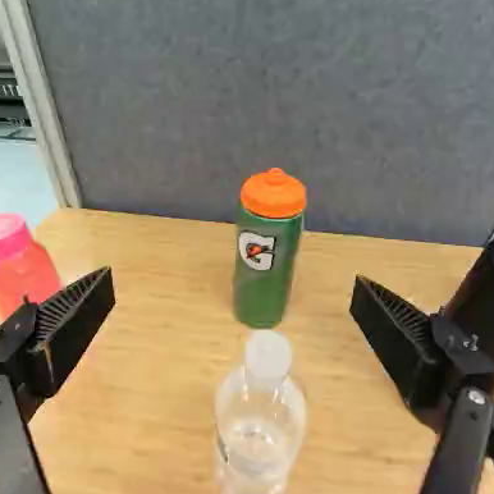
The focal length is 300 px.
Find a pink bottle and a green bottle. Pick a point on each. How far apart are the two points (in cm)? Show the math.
Pink bottle: pixel (17, 265), depth ≈ 31.4 cm
Green bottle: pixel (273, 197), depth ≈ 30.8 cm
Gap in the image plane ≈ 27.2 cm
Depth gap = 31.4 - 30.8 = 0.6 cm
Straight-line distance = √(gap in the image plane² + depth gap²) = √(27.2² + 0.6²) = 27.2 cm
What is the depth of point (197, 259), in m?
0.53
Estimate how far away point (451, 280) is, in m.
0.50
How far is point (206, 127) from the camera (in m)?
0.53
